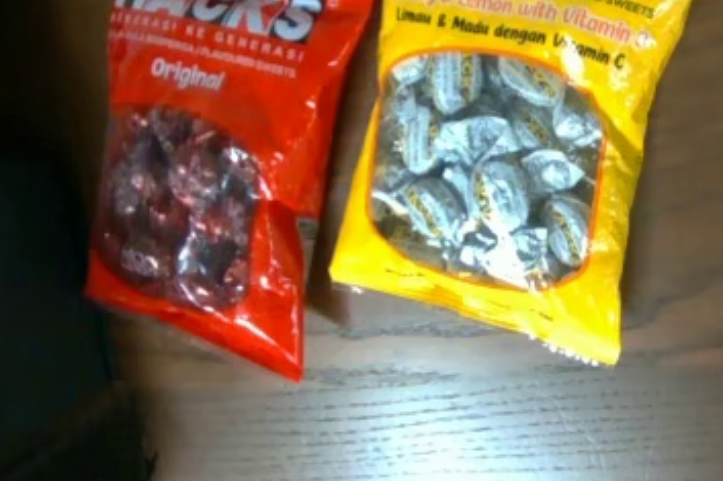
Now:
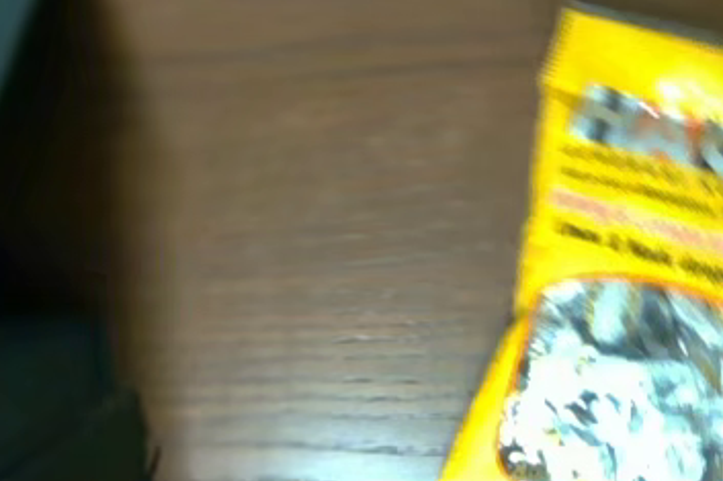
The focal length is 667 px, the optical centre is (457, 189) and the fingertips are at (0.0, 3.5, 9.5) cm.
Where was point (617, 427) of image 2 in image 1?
[459, 180]
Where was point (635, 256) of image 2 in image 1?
[459, 31]
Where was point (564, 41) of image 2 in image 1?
out of view
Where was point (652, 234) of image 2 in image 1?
[472, 9]
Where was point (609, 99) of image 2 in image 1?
out of view
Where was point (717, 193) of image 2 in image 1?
out of view
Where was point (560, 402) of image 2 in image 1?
[414, 167]
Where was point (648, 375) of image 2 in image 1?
[477, 132]
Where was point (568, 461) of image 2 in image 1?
[425, 215]
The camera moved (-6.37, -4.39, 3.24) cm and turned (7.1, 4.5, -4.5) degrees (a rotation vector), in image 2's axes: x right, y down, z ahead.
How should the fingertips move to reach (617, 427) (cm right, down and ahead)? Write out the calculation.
Match in image 1: (459, 180)
Lens distortion: small
Corrected for the turn = (459, 180) rotated by (-7.1, -4.5, 4.5) degrees = (404, 261)
Shift in x = 404 - 617 = -213 px
Pixels from centre = 404 - 457 = -53 px
Depth = (focal length · move right - pixels from centre · move ahead) / shift = (667 · (-6.37) - (-53) · 3.24) / (-213) = (-4248.79 - (-171.72)) / (-213) = -4077.07 / (-213) = 19.1 cm
Right of the camera = (x - centre x) · depth / focal length = (617 - 457) · 19.1 / 667 = 4.6 cm
Down from the camera = (y - centre y) · depth / focal length = (427 - 189) · 19.1 / 667 = 6.8 cm
Offset = (right, down, depth) - fingertips = (4.6, 6.8, 19.1) - (0.0, 3.5, 9.5) = (4.6, 3.3, 9.6) cm
If I closed now, would that point be between the fingertips? no
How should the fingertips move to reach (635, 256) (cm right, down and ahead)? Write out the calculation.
Match in image 1: (459, 31)
Lens distortion: small
Corrected for the turn = (459, 31) rotated by (-7.1, -4.5, 4.5) degrees = (416, 115)
Shift in x = 416 - 635 = -219 px
Pixels from centre = 416 - 457 = -41 px
Depth = (focal length · move right - pixels from centre · move ahead) / shift = (667 · (-6.37) - (-41) · 3.24) / (-219) = (-4248.79 - (-132.84)) / (-219) = -4115.95 / (-219) = 18.8 cm
Right of the camera = (x - centre x) · depth / focal length = (635 - 457) · 18.8 / 667 = 5.0 cm
Down from the camera = (y - centre y) · depth / focal length = (256 - 189) · 18.8 / 667 = 1.9 cm
Offset = (right, down, depth) - fingertips = (5.0, 1.9, 18.8) - (0.0, 3.5, 9.5) = (5.0, -1.6, 9.3) cm
If I closed now, would that point be between the fingertips? no
